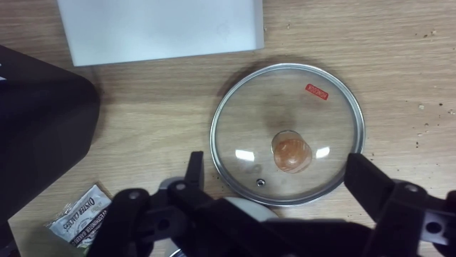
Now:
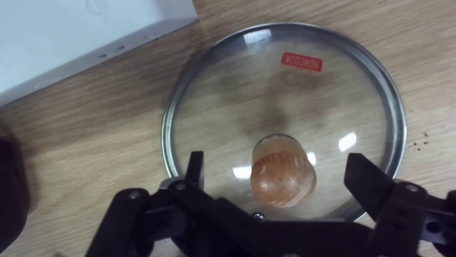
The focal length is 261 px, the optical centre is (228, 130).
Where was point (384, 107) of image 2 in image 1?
[354, 131]
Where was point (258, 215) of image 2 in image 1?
[260, 181]
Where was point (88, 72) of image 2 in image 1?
[175, 58]
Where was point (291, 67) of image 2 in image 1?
[309, 93]
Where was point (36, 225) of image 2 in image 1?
[89, 156]
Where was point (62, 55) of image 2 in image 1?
[192, 50]
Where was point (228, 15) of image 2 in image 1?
[280, 50]
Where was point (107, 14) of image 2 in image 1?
[229, 37]
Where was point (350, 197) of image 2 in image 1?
[320, 184]
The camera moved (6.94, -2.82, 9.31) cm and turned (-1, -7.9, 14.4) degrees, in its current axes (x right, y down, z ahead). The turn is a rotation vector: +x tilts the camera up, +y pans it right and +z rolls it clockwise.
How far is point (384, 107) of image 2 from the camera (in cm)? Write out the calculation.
In image 1: (354, 131)
Lens distortion: small
Corrected for the turn = (354, 131) rotated by (1, 7.9, -14.4) degrees = (397, 88)
Parallax in y = 88 - 107 = -19 px
Pixels from centre = 88 - 130 = -42 px
Depth = (focal length × move down - pixels from centre × move ahead) / parallax = (261 × (-2.82) - (-42) × 9.31) / (-19) = (-736.02 - (-391.02)) / (-19) = -345 / (-19) = 18.2 cm
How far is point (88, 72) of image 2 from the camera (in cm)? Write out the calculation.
In image 1: (175, 58)
Lens distortion: small
Corrected for the turn = (175, 58) rotated by (1, 7.9, -14.4) degrees = (195, 66)
Parallax in x = 195 - 88 = 107 px
Pixels from centre = 195 - 228 = -33 px
Depth = (focal length × move right - pixels from centre × move ahead) / parallax = (261 × 6.94 - (-33) × 9.31) / 107 = (1811.34 - (-307.23)) / 107 = 2118.57 / 107 = 19.8 cm
